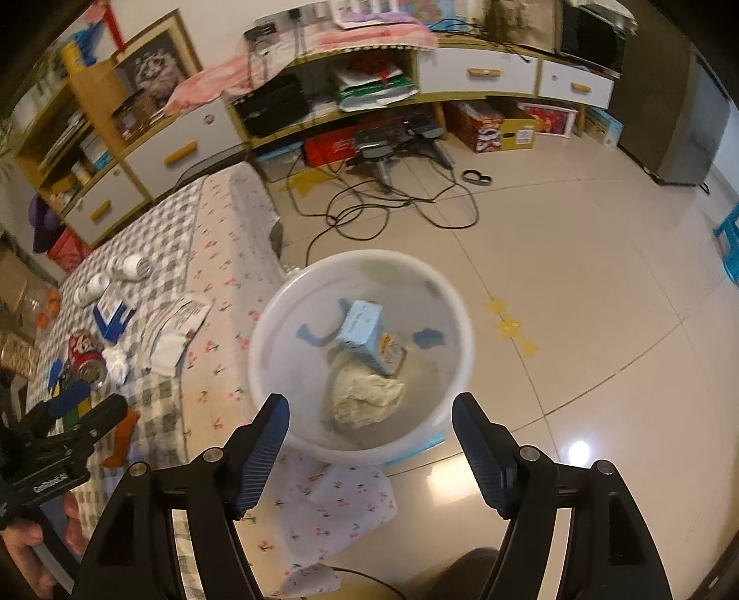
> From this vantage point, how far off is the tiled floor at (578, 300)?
Its depth is about 52.3 cm.
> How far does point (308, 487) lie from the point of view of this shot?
About 25.7 cm from the camera.
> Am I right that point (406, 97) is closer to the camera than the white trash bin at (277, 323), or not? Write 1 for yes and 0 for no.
0
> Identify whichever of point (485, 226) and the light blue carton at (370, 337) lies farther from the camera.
The more distant is point (485, 226).
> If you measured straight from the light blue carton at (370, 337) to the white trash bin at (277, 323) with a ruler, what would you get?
roughly 9.3 cm
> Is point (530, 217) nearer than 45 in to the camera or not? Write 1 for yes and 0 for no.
1
